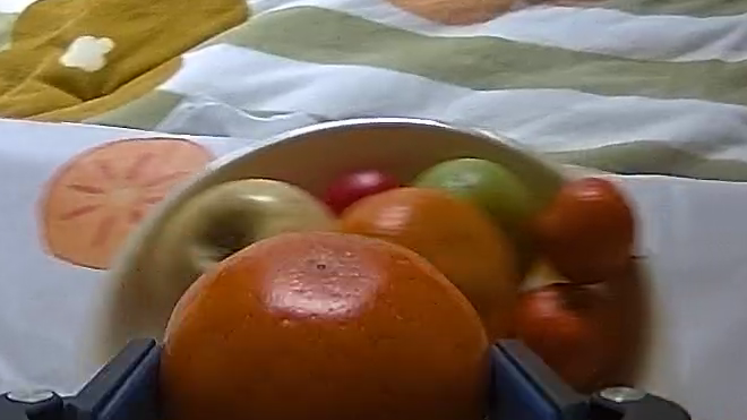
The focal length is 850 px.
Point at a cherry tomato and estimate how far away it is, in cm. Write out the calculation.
Pixel: (581, 232)
Edge pixels: (555, 269), (624, 195)
Apparent size = √((624 - 555)² + (269 - 195)²) = 101 px
Real size ≈ 3.4 cm
Depth = focal length × real size / apparent size = 850 × 3.4 / 101 = 28.6 cm
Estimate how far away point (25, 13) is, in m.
0.85
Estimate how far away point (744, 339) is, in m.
0.29
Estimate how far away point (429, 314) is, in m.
0.12
